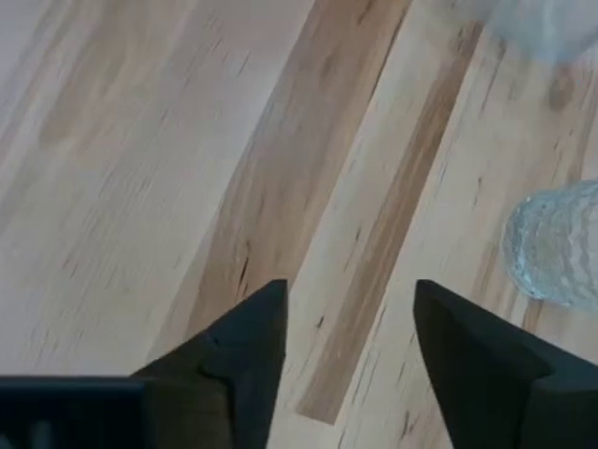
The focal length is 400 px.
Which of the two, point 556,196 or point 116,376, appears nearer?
point 116,376

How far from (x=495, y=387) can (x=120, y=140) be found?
15.3 centimetres

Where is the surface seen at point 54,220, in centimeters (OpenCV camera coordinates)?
(-9.0, -0.2, 15.4)

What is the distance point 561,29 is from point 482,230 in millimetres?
138

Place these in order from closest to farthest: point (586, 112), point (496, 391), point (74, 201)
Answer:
point (496, 391) → point (74, 201) → point (586, 112)

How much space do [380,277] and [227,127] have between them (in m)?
0.098

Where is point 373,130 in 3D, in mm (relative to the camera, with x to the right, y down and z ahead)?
(36, -46, 195)

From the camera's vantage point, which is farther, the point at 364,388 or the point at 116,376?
the point at 364,388

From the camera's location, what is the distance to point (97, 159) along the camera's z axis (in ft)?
0.521

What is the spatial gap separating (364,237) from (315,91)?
7.2cm

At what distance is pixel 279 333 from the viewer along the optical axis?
0.301ft

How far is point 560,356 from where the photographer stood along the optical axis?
6.3 centimetres

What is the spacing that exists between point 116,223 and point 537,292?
0.206 m

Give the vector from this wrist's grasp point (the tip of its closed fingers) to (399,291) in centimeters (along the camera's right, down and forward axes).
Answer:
(3.3, 1.3, 8.7)

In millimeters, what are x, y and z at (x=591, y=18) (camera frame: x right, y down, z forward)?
(185, -131, 244)

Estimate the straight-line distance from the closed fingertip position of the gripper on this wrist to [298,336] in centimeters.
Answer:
7.8

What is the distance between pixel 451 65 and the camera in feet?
0.691

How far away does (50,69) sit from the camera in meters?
0.155

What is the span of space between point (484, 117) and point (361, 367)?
14.7 cm

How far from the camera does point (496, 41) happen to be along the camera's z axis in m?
0.220

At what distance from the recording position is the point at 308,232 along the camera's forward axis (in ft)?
0.599

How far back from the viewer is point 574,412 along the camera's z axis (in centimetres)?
4.9

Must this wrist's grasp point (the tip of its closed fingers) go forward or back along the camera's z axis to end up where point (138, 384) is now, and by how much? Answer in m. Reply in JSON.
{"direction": "back", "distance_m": 0.074}

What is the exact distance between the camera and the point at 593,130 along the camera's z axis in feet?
0.790

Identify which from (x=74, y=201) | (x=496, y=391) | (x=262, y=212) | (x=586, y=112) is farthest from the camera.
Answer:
(x=586, y=112)

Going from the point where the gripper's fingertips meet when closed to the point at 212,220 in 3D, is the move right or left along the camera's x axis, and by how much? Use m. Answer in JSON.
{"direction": "left", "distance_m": 0.052}
